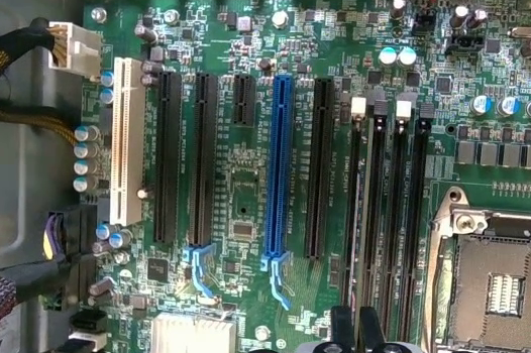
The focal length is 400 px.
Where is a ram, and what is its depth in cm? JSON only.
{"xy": [353, 226], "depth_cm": 20.3}
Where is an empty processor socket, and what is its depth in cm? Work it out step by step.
Location: (505, 286)
Opposite edges: (500, 352), (511, 239)
Span in pixels = √((511 − 500)² + (352 − 239)²) = 114 px
Physical span ≈ 5.7 cm
Depth = focal length × physical span / span in pixels = 400 × 5.7 / 114 = 20.0 cm
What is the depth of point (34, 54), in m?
0.198
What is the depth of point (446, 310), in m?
0.200
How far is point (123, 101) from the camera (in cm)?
20.2
